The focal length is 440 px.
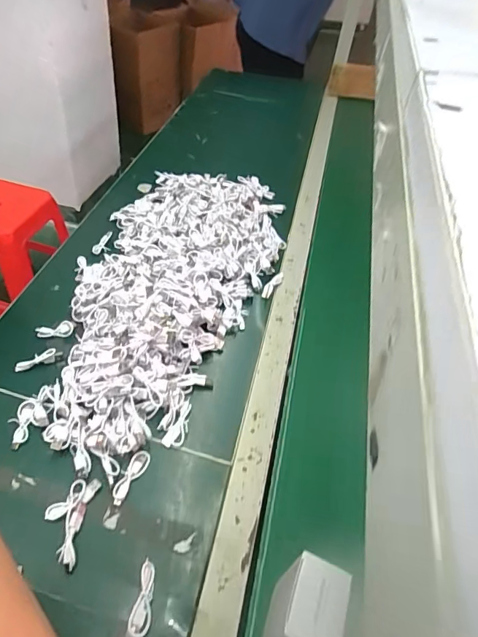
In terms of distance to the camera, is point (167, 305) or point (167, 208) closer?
point (167, 305)

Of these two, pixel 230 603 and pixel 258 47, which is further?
pixel 258 47

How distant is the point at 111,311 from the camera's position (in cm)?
60.8

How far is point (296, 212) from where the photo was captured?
0.905 meters

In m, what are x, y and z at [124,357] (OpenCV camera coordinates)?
(-0.146, 0.048, 0.546)

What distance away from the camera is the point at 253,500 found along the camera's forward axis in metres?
0.517

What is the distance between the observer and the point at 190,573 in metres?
0.458

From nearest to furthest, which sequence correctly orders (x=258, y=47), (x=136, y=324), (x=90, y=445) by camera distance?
(x=90, y=445) < (x=136, y=324) < (x=258, y=47)

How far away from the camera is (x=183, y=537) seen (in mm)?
479

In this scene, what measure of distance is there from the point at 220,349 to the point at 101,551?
0.969ft

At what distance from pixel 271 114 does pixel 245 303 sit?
2.902 feet

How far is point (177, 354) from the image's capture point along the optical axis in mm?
609

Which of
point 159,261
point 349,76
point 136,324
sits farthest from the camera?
point 349,76

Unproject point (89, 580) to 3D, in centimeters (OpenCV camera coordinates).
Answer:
(-15.0, 25.7, 44.3)

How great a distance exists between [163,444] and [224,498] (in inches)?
3.69

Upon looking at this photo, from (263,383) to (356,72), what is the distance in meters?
1.152

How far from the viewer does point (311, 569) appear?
0.392m

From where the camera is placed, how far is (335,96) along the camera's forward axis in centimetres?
142.0

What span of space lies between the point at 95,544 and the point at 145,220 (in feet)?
1.770

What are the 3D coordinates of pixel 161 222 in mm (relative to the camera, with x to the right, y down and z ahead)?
(-147, -180, 795)

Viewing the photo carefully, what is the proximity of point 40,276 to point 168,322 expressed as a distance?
262 millimetres

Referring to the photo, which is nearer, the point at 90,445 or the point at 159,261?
the point at 90,445

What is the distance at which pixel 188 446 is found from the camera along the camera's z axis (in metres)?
0.553
